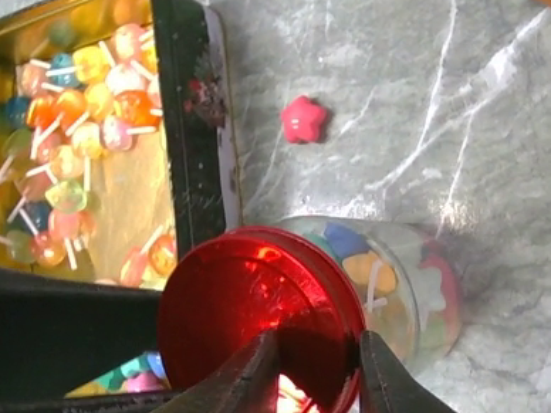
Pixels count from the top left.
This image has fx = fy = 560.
distance, fingertips to the red lid (centimetres)	2.5
L/R offset from the gripper to the jar near 404,307 (centimetres)	right by 2.9
the jar near 404,307 forward separation from the jaw tips along the approach axis (centimetres)	3.7
